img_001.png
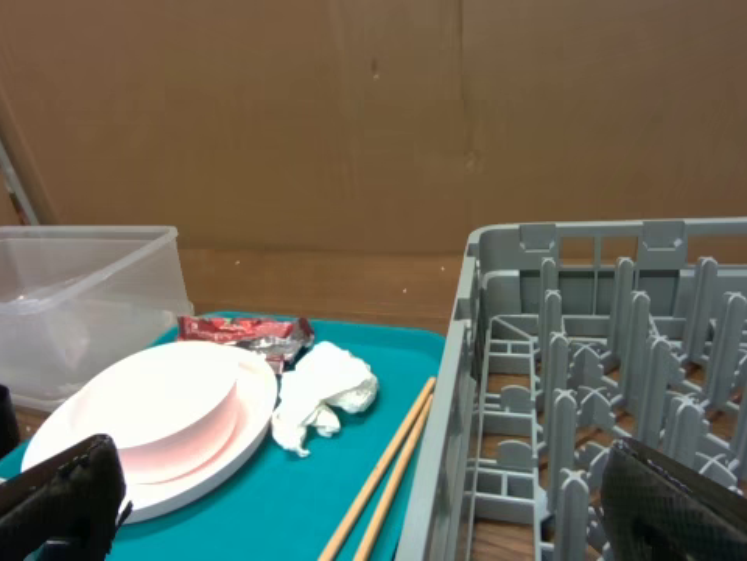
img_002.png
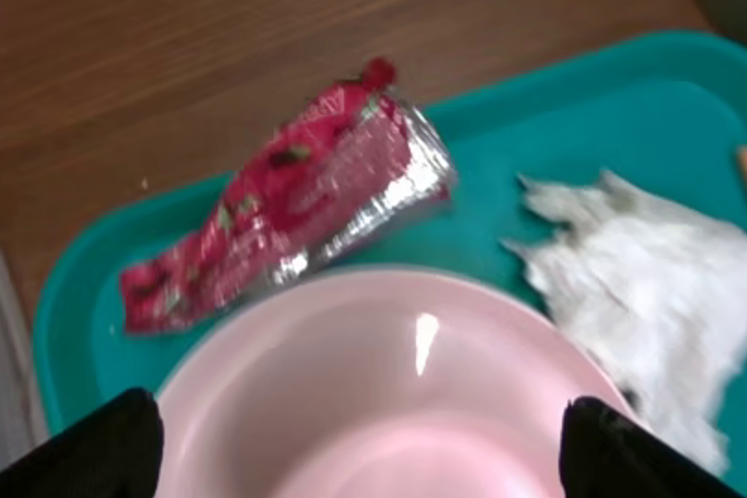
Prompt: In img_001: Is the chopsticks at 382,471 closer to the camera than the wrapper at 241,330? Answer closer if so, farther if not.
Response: Closer

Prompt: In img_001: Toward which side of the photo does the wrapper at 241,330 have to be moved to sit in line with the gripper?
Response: Right

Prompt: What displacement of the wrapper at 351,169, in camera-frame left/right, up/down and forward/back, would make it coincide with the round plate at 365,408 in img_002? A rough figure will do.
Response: Right: 0.00 metres, down: 0.09 metres, back: 0.00 metres

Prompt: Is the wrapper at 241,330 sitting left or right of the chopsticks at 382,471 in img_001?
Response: Left

